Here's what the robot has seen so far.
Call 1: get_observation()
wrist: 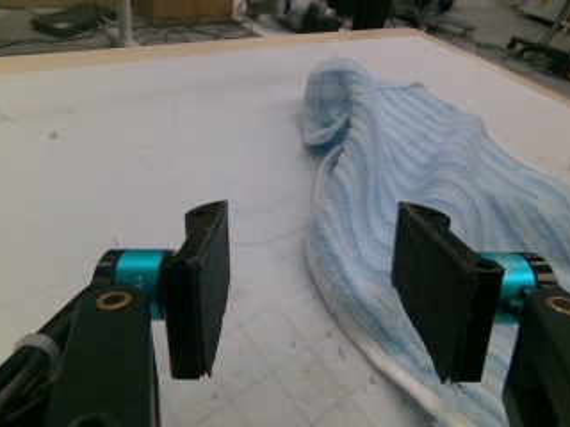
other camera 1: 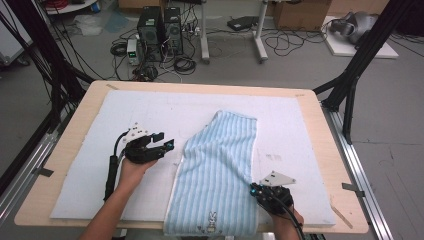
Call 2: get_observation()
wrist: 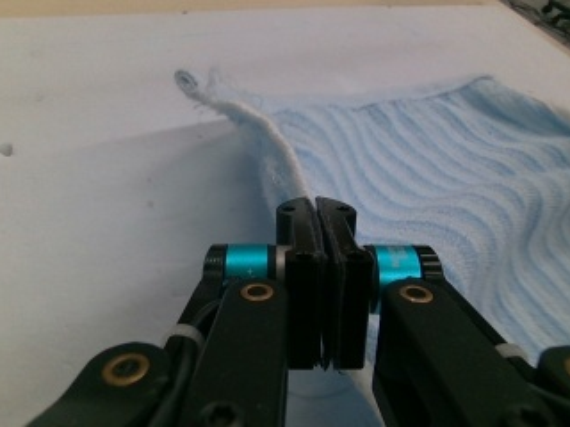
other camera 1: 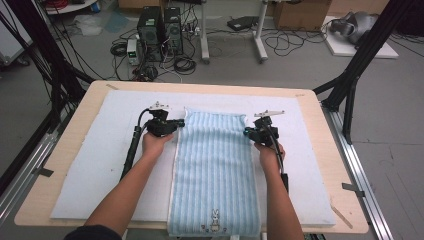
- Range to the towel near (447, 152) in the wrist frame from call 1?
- 30.2 centimetres.
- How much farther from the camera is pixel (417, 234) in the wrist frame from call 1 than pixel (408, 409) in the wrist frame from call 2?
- 2.5 centimetres.
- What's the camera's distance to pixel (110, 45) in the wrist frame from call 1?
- 182.6 centimetres.
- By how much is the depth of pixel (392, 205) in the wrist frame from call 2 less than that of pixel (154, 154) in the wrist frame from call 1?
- 5.7 centimetres.
